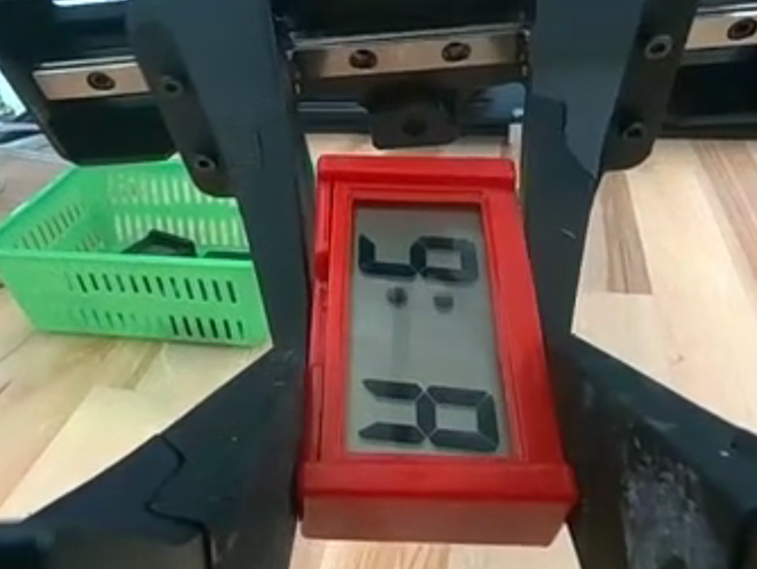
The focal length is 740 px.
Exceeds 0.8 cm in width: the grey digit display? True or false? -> True.
